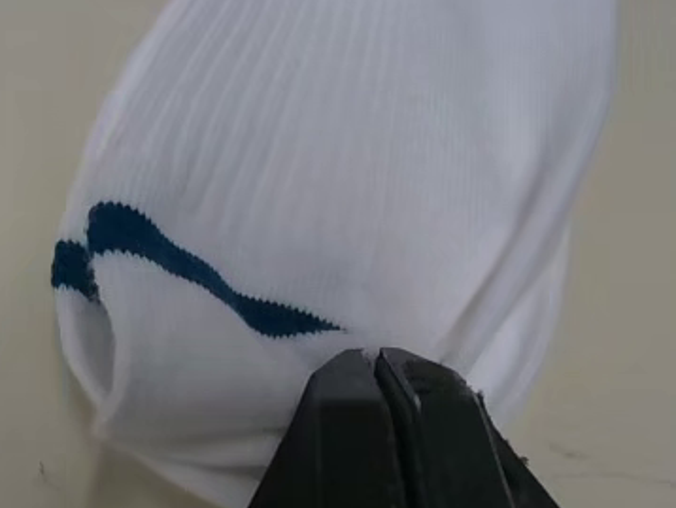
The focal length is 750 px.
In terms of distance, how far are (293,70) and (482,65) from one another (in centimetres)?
3.4

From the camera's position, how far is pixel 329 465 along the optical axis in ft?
0.213

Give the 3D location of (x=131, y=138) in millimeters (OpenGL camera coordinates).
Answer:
(-30, 16, -107)

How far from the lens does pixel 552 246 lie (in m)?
0.120

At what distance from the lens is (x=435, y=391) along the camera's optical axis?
7.4 centimetres

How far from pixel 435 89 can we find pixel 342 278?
4.0 centimetres

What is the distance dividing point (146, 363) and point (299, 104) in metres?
0.050

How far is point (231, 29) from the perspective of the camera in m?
0.124

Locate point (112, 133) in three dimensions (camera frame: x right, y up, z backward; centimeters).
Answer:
(-3.3, 1.7, -10.8)

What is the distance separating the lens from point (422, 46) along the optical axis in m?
0.129

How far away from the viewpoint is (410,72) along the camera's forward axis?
125mm

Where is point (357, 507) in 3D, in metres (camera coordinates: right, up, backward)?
(0.002, -0.021, -0.061)

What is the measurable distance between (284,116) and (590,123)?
0.187ft

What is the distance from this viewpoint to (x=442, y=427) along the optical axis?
0.069m

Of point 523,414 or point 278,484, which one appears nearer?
point 278,484

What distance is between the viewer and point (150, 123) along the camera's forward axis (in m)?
0.109

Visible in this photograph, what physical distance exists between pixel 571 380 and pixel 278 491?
6.4 centimetres

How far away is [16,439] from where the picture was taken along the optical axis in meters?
0.104

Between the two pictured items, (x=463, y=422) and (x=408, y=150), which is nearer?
(x=463, y=422)

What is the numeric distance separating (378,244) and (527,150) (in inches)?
1.33

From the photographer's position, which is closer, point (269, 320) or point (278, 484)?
point (278, 484)
